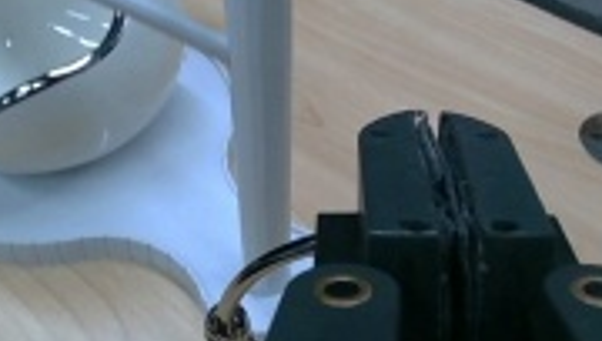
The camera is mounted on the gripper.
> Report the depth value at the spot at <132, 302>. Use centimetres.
The camera is 32.5 centimeters from the spot at <132, 302>.
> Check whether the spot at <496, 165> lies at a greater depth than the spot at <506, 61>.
No
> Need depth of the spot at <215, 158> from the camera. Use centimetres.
Roughly 36.7 centimeters from the viewpoint.
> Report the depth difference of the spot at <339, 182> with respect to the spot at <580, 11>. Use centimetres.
That's about -114.1 centimeters.
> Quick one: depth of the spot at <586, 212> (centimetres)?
35.7 centimeters.
